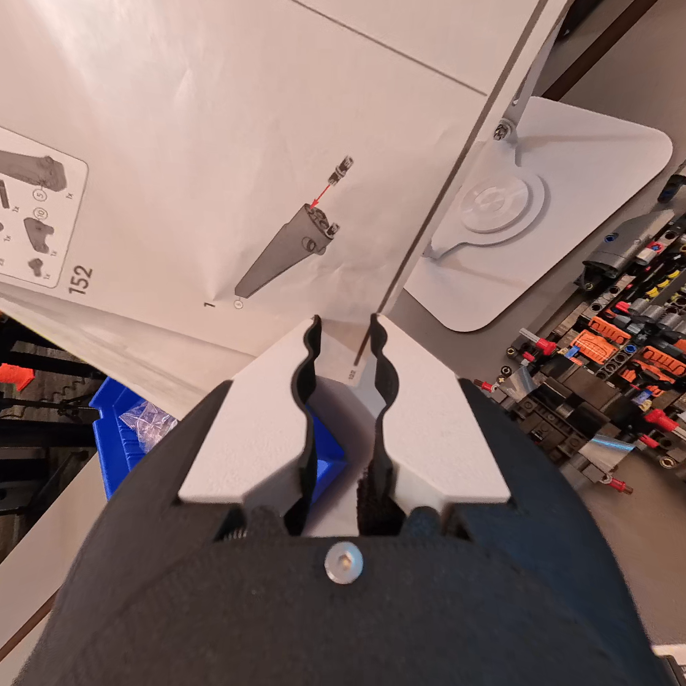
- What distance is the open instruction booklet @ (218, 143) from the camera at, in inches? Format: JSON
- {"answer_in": 4.7}
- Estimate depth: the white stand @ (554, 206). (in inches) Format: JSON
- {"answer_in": 10.8}
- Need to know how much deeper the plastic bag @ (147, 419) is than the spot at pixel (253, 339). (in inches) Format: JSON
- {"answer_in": 9.1}
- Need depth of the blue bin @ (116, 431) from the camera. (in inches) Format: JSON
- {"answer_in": 15.5}
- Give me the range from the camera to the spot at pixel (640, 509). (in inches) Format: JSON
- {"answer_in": 7.6}
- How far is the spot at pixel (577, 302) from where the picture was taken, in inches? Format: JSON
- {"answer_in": 9.5}
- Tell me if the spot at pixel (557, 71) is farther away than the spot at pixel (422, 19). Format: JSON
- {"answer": true}
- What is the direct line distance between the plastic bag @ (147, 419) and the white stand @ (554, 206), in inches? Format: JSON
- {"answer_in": 19.3}
